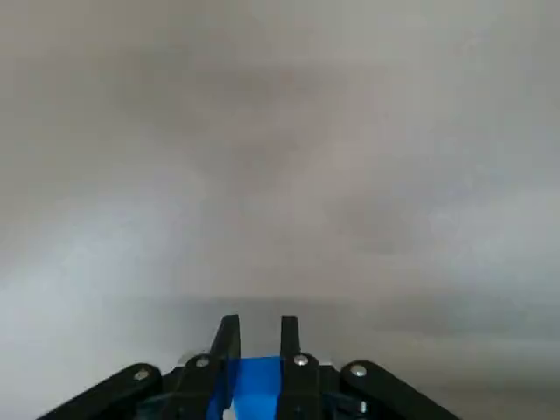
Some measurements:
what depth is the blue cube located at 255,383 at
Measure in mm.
approx. 127 mm

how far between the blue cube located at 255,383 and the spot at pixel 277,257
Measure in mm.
approx. 88 mm

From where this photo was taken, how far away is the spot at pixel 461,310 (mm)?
approx. 199 mm

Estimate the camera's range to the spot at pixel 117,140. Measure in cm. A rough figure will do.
approx. 20 cm

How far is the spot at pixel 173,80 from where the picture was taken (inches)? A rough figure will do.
approx. 7 in

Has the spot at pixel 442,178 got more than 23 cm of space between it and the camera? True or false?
false

